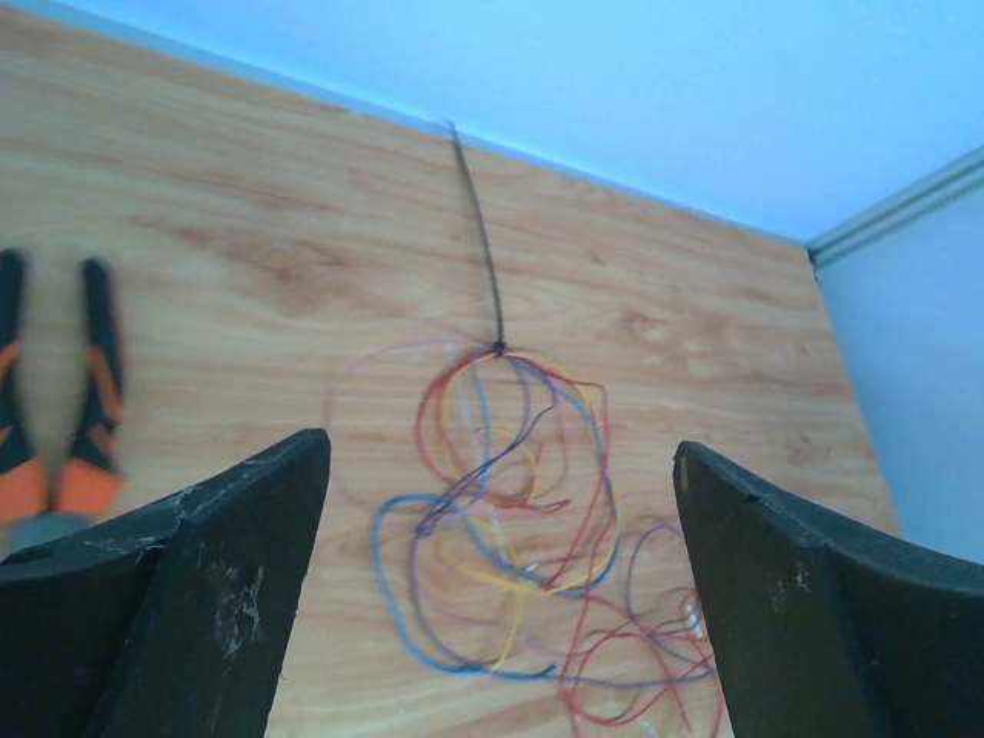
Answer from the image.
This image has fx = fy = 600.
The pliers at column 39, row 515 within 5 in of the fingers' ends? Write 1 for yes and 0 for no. 0
